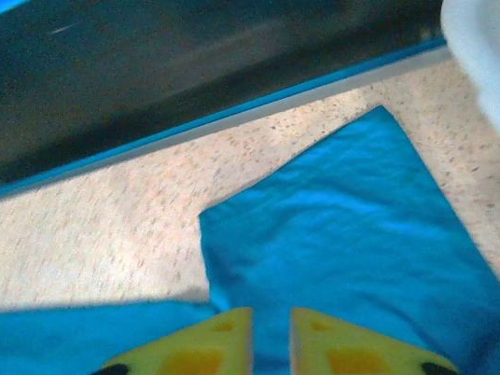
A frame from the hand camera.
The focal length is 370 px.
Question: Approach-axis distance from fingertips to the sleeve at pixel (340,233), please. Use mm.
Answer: ~143 millimeters.

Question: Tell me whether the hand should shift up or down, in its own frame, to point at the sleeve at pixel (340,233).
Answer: Down.

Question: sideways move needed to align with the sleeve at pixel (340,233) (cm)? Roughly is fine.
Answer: Right 5 centimeters.

